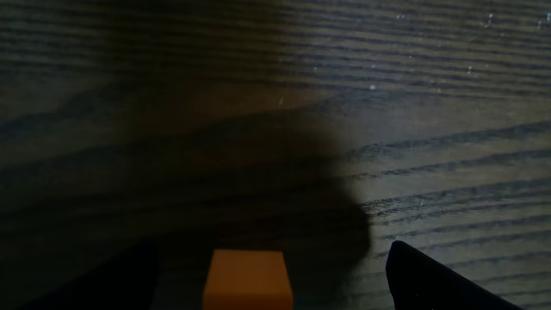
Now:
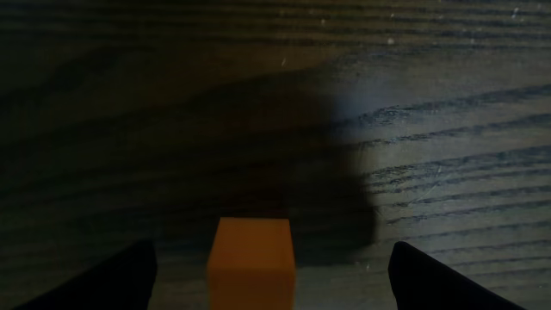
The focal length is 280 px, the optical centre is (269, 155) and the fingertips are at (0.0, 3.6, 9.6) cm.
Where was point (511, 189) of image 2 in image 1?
[487, 223]
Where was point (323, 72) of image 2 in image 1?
[315, 111]
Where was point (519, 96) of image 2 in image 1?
[482, 138]
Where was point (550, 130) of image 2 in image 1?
[511, 167]
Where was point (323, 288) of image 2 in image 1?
out of view
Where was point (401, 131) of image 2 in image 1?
[385, 166]
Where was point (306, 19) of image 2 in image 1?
[301, 66]
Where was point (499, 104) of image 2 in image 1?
[466, 144]
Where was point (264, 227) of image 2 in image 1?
[261, 256]
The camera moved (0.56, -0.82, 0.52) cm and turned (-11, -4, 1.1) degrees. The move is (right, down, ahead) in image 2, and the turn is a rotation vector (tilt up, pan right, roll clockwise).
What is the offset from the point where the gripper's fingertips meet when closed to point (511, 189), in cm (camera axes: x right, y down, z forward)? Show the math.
Match in image 1: (487, 223)
Lens distortion: small
Corrected for the turn = (487, 223) rotated by (11, 4, -1.1) degrees = (514, 166)
Shift in y = 166 − 189 = -23 px
Pixels from centre = 166 − 155 = 11 px
Depth = (focal length × move down − pixels from centre × move ahead) / shift = (280 × (-0.82) − 11 × 0.52) / (-23) = (-229.6 − 5.72) / (-23) = -235.32 / (-23) = 10.2 cm
Right of the camera = (x − centre x) × depth / focal length = (511 − 269) × 10.2 / 280 = 8.8 cm
Down from the camera = (y − centre y) × depth / focal length = (189 − 155) × 10.2 / 280 = 1.2 cm
Offset = (right, down, depth) − fingertips = (8.8, 1.2, 10.2) − (0.0, 3.6, 9.6) = (8.8, -2.4, 0.6) cm
Would closing now pinch that exact spot? no
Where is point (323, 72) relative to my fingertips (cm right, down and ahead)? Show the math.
Match in image 1: (315, 111)
Lens distortion: small
Corrected for the turn = (315, 111) rotated by (11, 4, -1.1) degrees = (337, 51)
Shift in y = 51 − 72 = -21 px
Pixels from centre = 51 − 155 = -104 px
Depth = (focal length × move down − pixels from centre × move ahead) / shift = (280 × (-0.82) − (-104) × 0.52) / (-21) = (-229.6 − (-54.08)) / (-21) = -175.52 / (-21) = 8.4 cm
Right of the camera = (x − centre x) × depth / focal length = (323 − 269) × 8.4 / 280 = 1.6 cm
Down from the camera = (y − centre y) × depth / focal length = (72 − 155) × 8.4 / 280 = -2.5 cm
Offset = (right, down, depth) − fingertips = (1.6, -2.5, 8.4) − (0.0, 3.6, 9.6) = (1.6, -6.1, -1.2) cm
Would closing now pinch that exact spot? no
